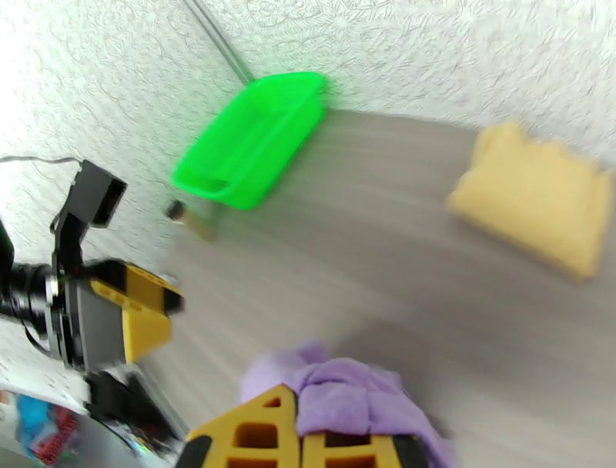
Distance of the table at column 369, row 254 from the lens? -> 18.4 inches.
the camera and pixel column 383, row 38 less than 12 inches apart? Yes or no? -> No.
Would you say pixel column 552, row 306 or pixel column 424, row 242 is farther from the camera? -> Pixel column 424, row 242.
